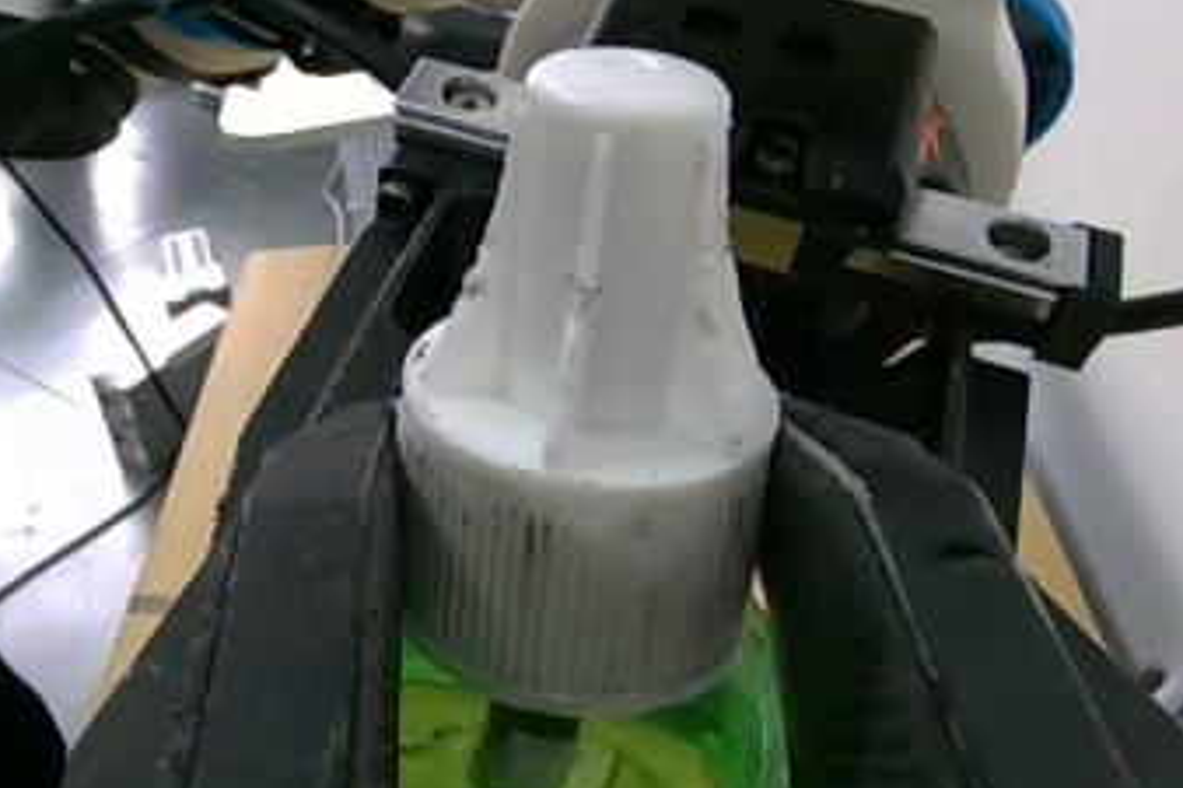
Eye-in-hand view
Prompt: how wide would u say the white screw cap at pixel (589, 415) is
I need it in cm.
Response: Around 2.5 cm

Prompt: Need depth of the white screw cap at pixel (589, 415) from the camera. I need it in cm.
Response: Around 8.6 cm

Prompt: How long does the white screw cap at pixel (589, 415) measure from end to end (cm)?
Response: Around 4.5 cm

